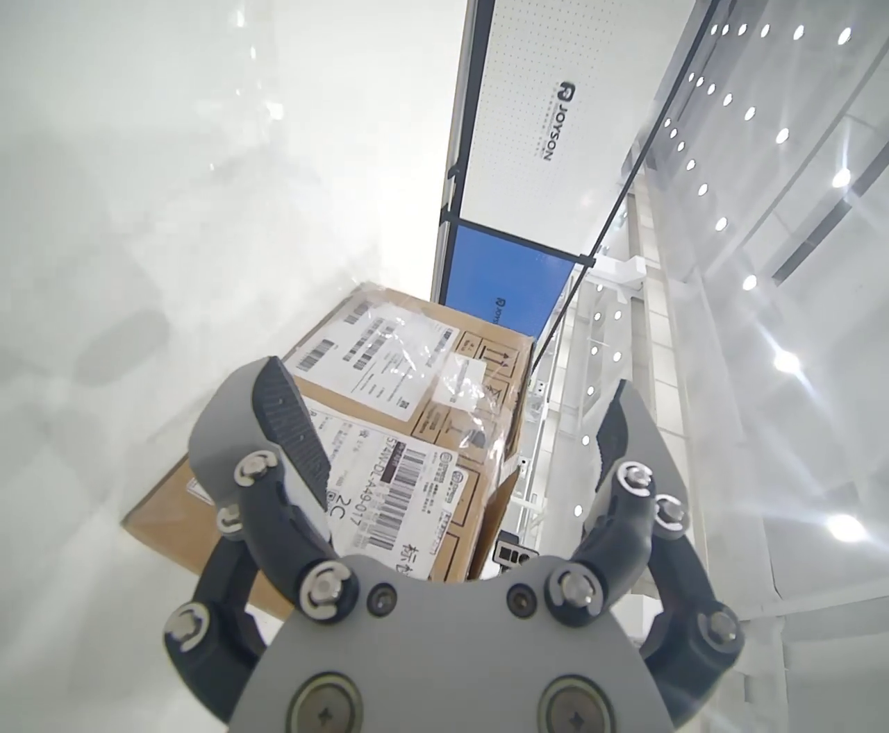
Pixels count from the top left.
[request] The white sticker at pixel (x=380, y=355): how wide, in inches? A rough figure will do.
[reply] 4
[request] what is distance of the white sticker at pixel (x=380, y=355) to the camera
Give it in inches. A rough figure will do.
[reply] 10
